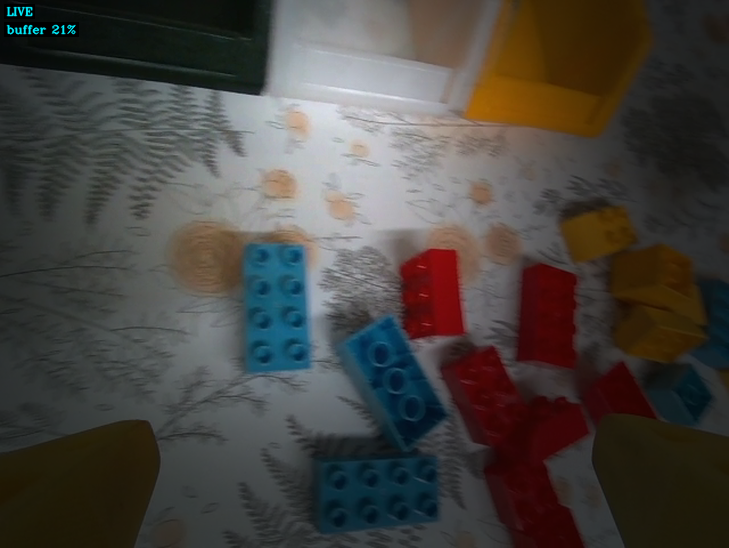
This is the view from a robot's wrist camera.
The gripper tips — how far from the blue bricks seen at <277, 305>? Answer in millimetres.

134 millimeters.

